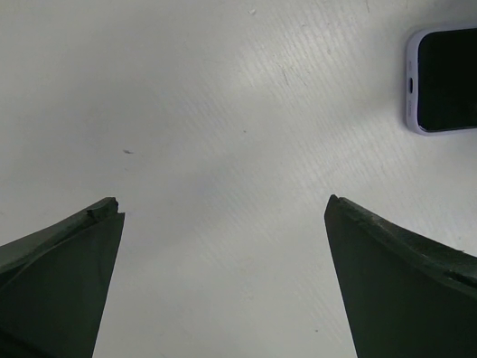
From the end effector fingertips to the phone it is 209 millimeters.
